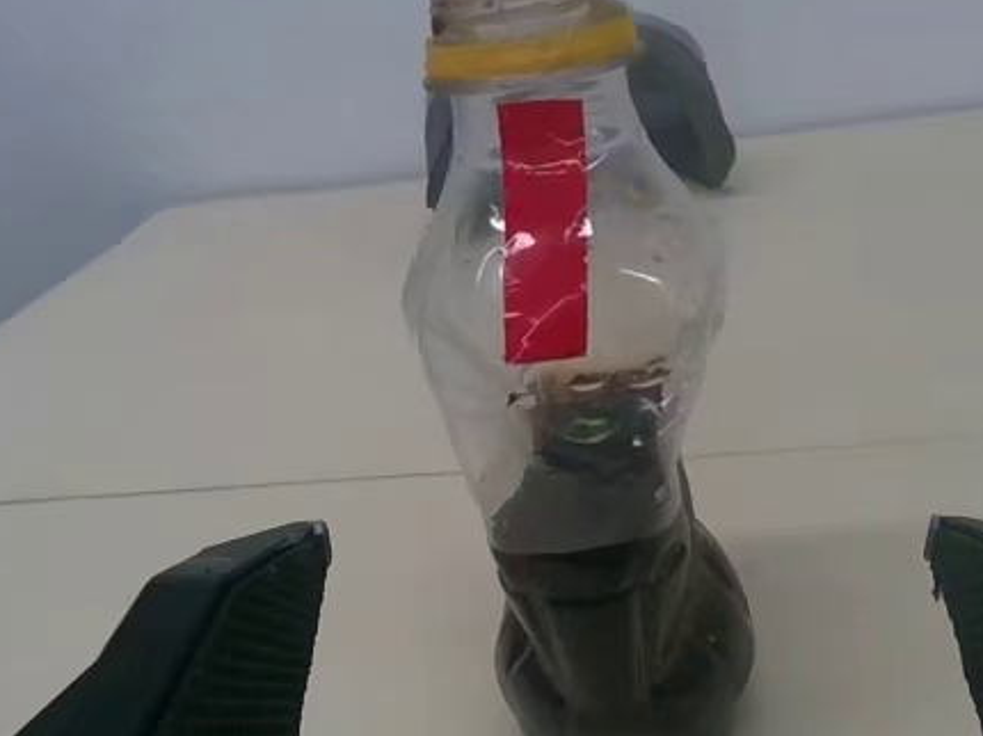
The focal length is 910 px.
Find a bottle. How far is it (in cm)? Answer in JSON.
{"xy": [563, 293], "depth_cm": 12.5}
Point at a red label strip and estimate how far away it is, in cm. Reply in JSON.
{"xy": [542, 133], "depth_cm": 12.1}
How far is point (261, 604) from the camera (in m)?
0.081
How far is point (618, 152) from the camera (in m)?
0.126
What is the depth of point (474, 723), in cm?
19.4
